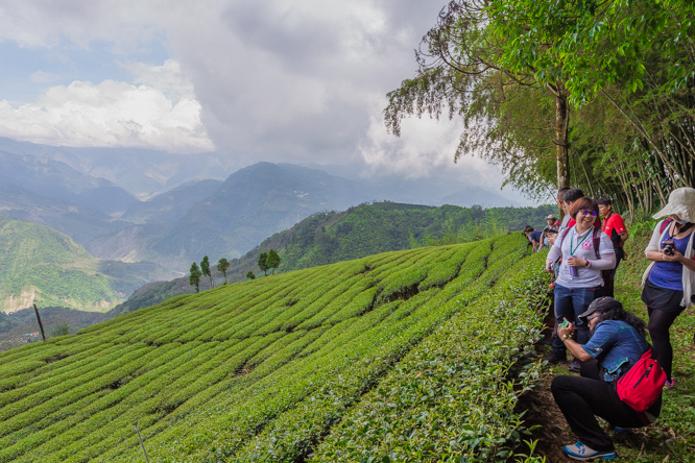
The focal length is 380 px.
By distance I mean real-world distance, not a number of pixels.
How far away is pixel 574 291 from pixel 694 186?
378 inches

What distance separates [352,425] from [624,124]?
425 inches

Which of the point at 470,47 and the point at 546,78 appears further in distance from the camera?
the point at 470,47

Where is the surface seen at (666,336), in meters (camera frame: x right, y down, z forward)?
(3.37, 1.13, 4.04)

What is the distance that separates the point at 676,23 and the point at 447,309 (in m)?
6.47

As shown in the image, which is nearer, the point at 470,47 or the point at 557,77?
the point at 557,77

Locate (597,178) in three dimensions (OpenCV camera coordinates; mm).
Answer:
(10576, -2109, 16822)

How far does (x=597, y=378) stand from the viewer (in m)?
3.28

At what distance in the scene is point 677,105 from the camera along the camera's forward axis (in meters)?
9.00

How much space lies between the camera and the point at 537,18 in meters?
4.68

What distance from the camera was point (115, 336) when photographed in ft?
103

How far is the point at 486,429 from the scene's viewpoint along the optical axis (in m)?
2.61

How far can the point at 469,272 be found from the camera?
18910mm

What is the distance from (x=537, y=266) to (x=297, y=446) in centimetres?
598

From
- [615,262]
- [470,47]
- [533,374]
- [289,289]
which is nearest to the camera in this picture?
[533,374]

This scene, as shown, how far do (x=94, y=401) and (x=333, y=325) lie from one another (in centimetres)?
1304

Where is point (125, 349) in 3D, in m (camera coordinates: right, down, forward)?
(-16.10, 8.70, 26.84)

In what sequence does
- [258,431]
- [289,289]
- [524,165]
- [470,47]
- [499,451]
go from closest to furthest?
[499,451] → [258,431] → [470,47] → [524,165] → [289,289]

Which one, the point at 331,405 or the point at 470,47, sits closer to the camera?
the point at 331,405

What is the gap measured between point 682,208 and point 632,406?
228 centimetres

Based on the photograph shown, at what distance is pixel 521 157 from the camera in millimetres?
13662

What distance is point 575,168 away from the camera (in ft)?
54.5

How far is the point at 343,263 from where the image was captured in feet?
118
